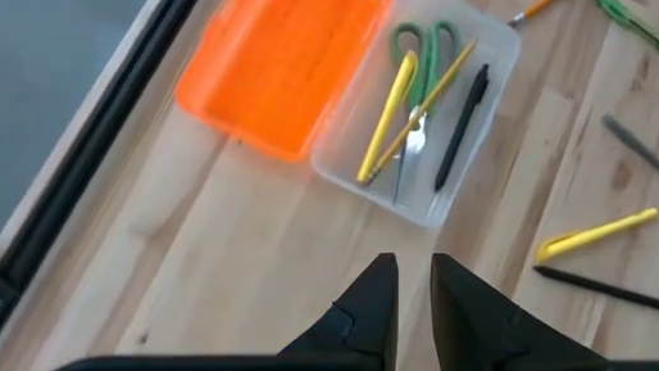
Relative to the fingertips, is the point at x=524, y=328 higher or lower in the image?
lower
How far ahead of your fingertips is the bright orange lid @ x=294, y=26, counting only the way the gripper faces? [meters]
0.362
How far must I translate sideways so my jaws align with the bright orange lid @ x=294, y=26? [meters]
left 0.100
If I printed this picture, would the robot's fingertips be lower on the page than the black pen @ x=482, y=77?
yes
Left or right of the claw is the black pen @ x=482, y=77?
right
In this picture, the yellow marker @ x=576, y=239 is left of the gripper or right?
right
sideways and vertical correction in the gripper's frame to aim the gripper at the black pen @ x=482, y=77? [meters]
right 0.092, then up 0.032
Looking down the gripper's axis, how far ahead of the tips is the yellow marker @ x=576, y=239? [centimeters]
26.8
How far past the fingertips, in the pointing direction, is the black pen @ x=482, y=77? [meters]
0.343
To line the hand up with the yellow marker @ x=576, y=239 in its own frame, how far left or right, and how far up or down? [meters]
right 0.177, then down 0.113
